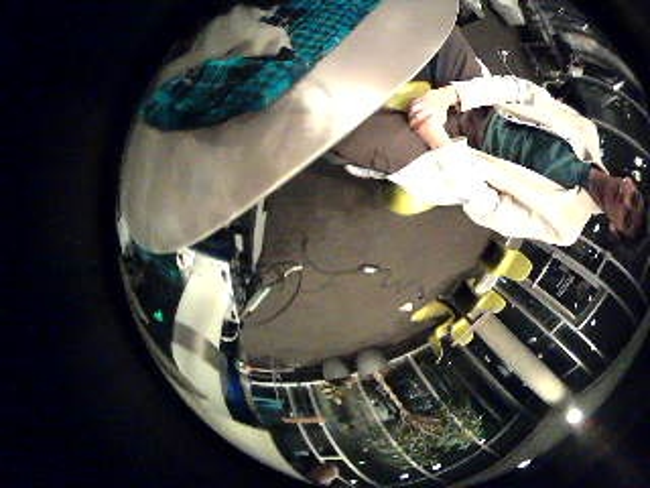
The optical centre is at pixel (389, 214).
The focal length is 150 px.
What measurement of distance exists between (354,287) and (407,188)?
114.6cm

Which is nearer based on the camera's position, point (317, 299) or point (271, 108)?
point (271, 108)

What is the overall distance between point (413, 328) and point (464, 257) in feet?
5.48

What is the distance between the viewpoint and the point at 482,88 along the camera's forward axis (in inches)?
12.38

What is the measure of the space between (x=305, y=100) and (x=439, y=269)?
2.02m

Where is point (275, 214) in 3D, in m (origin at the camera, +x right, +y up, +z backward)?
(-0.685, 0.002, -0.775)

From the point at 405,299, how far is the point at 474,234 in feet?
4.07

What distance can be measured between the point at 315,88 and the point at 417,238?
136.4cm

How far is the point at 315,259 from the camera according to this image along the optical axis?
3.333 ft

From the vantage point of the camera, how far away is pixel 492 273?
192.4 centimetres

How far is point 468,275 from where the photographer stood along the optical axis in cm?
239.2

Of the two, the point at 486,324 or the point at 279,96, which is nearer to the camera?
the point at 279,96

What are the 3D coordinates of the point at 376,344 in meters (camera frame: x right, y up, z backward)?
(-0.231, -2.235, -2.122)

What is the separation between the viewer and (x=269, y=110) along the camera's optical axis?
0.323 feet

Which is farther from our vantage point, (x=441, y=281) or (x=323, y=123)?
(x=441, y=281)

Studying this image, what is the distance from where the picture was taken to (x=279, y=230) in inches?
32.31

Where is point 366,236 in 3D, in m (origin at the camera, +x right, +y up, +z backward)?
(-0.177, -0.165, -1.132)

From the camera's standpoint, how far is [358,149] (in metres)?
0.38

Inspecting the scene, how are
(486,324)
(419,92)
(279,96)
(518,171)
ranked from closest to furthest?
(279,96) → (518,171) → (419,92) → (486,324)

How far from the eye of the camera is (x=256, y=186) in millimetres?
120

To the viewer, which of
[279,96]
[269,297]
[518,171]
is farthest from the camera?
[269,297]

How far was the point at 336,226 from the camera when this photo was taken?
3.243ft

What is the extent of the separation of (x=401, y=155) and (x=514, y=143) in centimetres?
35.6
